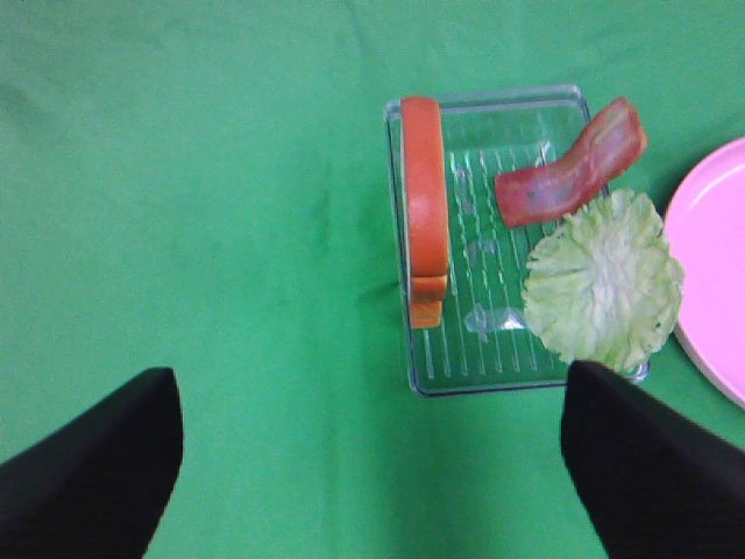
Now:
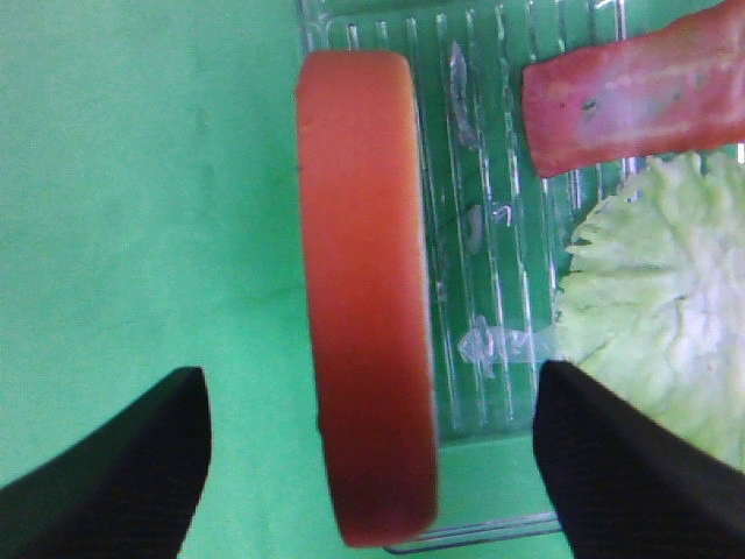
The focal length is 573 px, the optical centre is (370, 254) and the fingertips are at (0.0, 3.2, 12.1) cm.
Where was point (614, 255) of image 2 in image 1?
[552, 266]
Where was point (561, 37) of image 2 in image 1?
[513, 164]
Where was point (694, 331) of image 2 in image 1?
[601, 298]
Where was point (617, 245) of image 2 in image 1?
[553, 259]
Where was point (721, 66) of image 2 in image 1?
[585, 160]
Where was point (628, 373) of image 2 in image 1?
[571, 338]
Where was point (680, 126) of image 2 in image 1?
[576, 196]
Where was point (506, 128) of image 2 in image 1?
[488, 204]
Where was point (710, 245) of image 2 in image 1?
[598, 245]
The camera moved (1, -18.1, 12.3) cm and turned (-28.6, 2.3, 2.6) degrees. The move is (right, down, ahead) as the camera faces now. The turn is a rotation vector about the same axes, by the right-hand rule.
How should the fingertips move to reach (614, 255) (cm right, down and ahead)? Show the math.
In image 1: (552, 266)
Lens distortion: small
With the camera's turn undone = (552, 266) rotated by (28.6, -2.3, -2.6) degrees = (542, -50)
Shift in y = -50 - 255 = -305 px
Pixels from centre = -50 - 254 = -304 px
Depth = (focal length * move down - pixels from centre * move ahead) / shift = (573 * (-18.1) - (-304) * 12.3) / (-305) = (-10371.3 - (-3739.2)) / (-305) = -6632.1 / (-305) = 21.7 cm
Right of the camera = (x - centre x) * depth / focal length = (614 - 370) * 21.7 / 573 = 9.2 cm
Down from the camera = (y - centre y) * depth / focal length = (255 - 254) * 21.7 / 573 = 0.0 cm
Offset = (right, down, depth) - fingertips = (9.2, 0.0, 21.7) - (0.0, 3.2, 12.1) = (9.2, -3.2, 9.6) cm
Is that point where the fingertips would close? no
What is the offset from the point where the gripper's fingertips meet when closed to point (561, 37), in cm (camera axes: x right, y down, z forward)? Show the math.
In image 1: (513, 164)
Lens distortion: small
With the camera's turn undone = (513, 164) rotated by (28.6, -2.3, -2.6) degrees = (508, -191)
Shift in y = -191 - 37 = -228 px
Pixels from centre = -191 - 254 = -445 px
Depth = (focal length * move down - pixels from centre * move ahead) / shift = (573 * (-18.1) - (-445) * 12.3) / (-228) = (-10371.3 - (-5473.5)) / (-228) = -4897.8 / (-228) = 21.5 cm
Right of the camera = (x - centre x) * depth / focal length = (561 - 370) * 21.5 / 573 = 7.2 cm
Down from the camera = (y - centre y) * depth / focal length = (37 - 254) * 21.5 / 573 = -8.1 cm
Offset = (right, down, depth) - fingertips = (7.2, -8.1, 21.5) - (0.0, 3.2, 12.1) = (7.2, -11.3, 9.4) cm
Is that point where the fingertips would close? no
